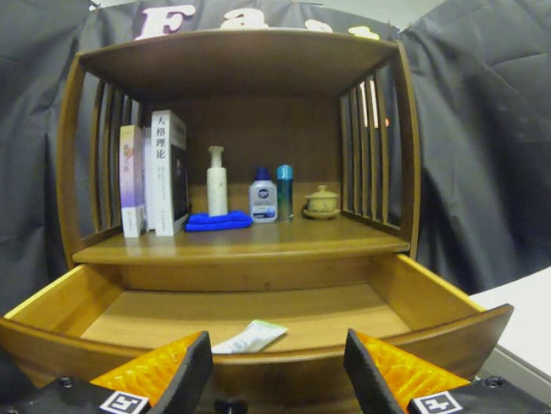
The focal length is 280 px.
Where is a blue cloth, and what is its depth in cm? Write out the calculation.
Position in the image: (234, 220)
Edge pixels: (185, 223), (250, 219)
Size in pixels = √((250 − 185)² + (223 − 219)²) = 65 px
True size ≈ 12.9 cm
Depth = focal length × true size ÷ size in pixels = 280 × 12.9 ÷ 65 = 55.6 cm
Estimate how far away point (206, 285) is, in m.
0.48
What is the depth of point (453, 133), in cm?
97.4
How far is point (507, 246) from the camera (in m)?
0.79
